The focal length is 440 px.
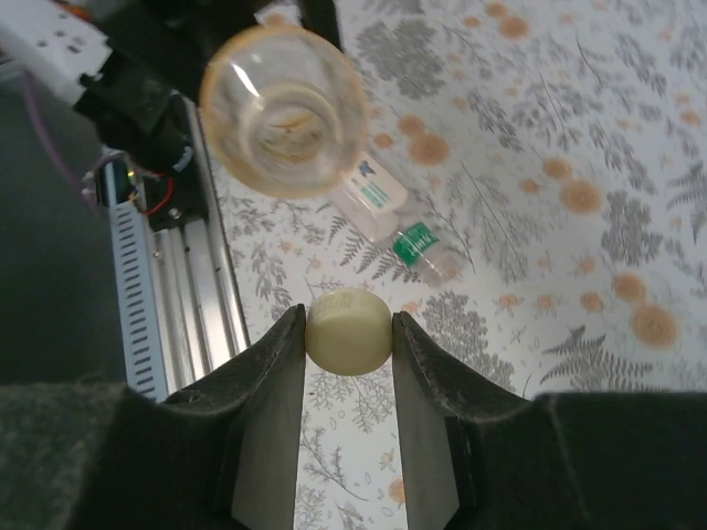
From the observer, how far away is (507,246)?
1.475 feet

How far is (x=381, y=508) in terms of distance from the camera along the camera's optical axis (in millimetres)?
373

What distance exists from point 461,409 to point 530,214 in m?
0.434

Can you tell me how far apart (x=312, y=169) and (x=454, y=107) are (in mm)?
417

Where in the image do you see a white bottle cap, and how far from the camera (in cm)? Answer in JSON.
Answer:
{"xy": [348, 327], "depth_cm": 13.8}

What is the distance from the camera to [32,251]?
1.720ft

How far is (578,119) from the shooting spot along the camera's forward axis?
49.8cm

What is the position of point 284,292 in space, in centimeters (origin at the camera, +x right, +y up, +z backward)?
(-7.6, -3.1, -46.2)

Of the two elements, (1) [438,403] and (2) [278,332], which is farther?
(2) [278,332]

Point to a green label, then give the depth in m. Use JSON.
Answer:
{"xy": [415, 243], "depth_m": 0.416}

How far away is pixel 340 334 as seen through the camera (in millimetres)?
139

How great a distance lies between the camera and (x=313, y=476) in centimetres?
38.9

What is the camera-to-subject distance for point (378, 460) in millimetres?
387

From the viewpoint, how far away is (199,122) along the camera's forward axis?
56.0 cm

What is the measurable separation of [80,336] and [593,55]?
0.687 metres

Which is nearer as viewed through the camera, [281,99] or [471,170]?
[281,99]

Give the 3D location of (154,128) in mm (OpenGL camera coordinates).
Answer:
(-216, 144, -462)

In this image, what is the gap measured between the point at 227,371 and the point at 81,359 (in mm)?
465

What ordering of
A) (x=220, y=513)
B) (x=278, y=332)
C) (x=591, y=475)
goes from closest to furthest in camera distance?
(x=591, y=475) < (x=220, y=513) < (x=278, y=332)
